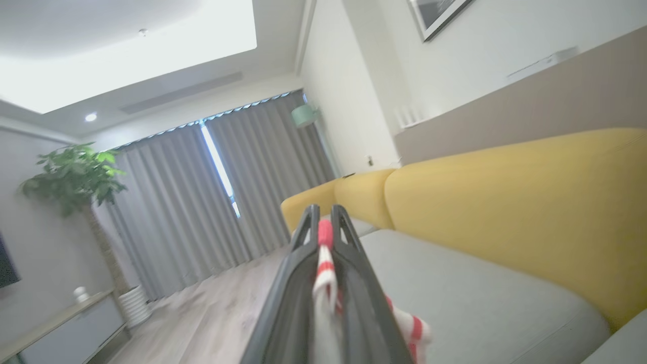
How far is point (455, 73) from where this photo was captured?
1351mm

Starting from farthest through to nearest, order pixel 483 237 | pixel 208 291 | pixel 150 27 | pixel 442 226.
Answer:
pixel 208 291 → pixel 150 27 → pixel 442 226 → pixel 483 237

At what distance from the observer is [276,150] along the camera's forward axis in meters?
3.55

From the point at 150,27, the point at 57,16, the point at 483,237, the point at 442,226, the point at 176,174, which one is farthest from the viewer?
the point at 176,174

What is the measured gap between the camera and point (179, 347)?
1.73m

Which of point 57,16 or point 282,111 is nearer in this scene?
point 57,16

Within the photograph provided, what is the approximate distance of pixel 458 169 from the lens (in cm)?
95.9

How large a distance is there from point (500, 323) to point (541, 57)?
100.4 cm

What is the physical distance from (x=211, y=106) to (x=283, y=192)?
59.51 inches

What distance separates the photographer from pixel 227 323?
1.85 meters

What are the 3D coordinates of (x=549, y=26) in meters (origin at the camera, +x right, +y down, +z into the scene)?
(0.827, -0.617, 0.858)

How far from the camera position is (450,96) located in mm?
1434

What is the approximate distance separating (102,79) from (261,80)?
70.07 inches

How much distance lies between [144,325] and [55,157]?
1.85 meters

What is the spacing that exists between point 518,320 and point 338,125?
2465 mm

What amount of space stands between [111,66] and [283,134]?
1.99 metres

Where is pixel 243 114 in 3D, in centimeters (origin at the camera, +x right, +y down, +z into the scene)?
(-113.8, -110.9, 345.7)

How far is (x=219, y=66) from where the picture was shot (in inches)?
108.43

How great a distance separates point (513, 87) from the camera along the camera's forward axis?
2.945 feet

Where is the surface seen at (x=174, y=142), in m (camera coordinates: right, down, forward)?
(-2.016, -0.679, 3.272)

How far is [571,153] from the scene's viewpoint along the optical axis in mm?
589

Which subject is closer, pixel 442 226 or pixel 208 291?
pixel 442 226

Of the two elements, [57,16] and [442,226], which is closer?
[442,226]
